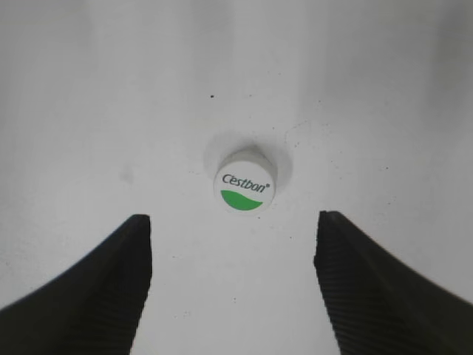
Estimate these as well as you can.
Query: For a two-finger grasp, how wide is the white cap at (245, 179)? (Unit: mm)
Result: 31 millimetres
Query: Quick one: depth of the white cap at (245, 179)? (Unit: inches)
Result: 7.2 inches
